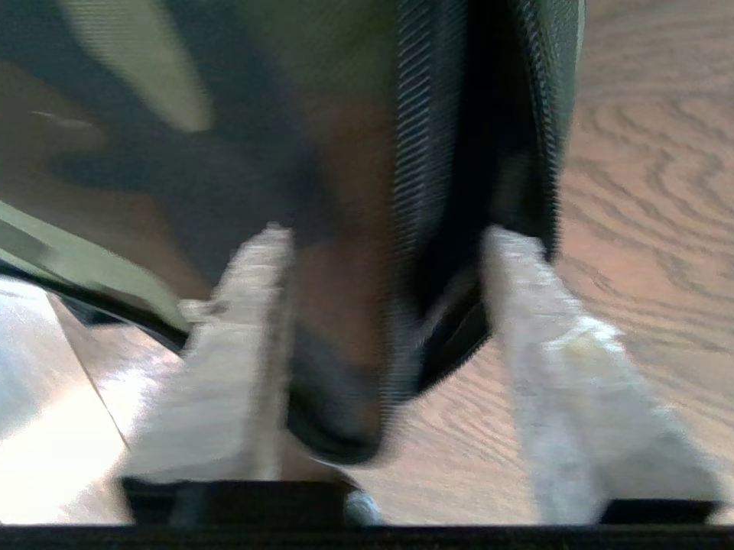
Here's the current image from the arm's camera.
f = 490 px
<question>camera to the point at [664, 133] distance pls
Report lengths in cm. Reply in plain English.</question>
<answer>Estimated at 22.6 centimeters.</answer>
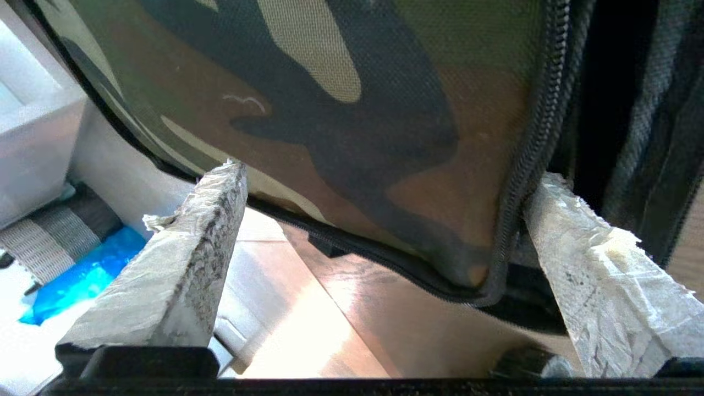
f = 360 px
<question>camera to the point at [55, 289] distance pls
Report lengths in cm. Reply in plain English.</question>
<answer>Estimated at 149.4 centimeters.</answer>
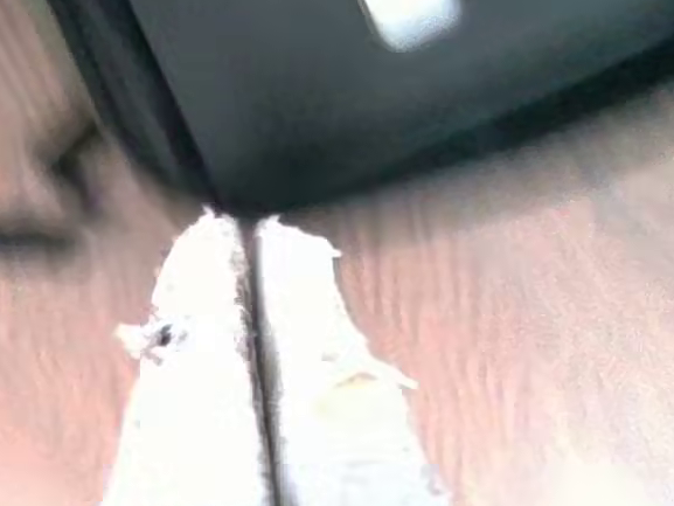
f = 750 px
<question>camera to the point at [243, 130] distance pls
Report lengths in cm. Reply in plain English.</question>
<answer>Estimated at 26.1 centimeters.</answer>
